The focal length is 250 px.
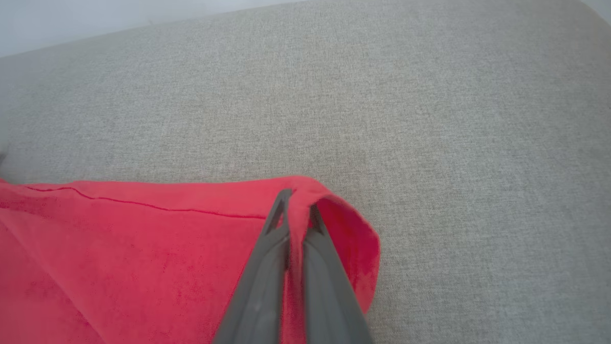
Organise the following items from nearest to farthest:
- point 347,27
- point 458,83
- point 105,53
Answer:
point 458,83, point 347,27, point 105,53

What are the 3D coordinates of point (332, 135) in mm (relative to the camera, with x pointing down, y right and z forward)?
(-27, 19, 185)

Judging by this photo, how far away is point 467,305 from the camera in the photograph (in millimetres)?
131

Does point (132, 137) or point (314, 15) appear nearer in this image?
point (132, 137)

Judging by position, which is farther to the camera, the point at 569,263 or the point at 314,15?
the point at 314,15

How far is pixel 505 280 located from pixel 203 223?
0.181 metres

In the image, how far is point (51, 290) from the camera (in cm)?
14.6

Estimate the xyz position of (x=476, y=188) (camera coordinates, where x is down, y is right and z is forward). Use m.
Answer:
(0.011, 0.108, 0.159)

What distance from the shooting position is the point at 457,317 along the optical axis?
0.129 meters

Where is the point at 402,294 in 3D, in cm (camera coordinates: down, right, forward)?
(6.8, 5.4, 13.5)

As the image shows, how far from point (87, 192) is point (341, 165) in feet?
0.607

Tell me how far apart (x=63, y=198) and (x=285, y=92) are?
185mm

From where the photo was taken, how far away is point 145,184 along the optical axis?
179 millimetres

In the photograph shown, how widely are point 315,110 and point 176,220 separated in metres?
0.127

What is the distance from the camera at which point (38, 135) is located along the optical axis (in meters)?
0.217

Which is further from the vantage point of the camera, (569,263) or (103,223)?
(103,223)

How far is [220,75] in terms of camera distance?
0.750 feet

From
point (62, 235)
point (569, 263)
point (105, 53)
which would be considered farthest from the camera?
point (105, 53)

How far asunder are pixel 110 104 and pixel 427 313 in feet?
0.974

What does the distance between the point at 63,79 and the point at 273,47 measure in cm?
22.8

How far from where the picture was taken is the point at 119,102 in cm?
22.6

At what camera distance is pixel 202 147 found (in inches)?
7.46

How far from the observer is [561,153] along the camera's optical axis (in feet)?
0.548
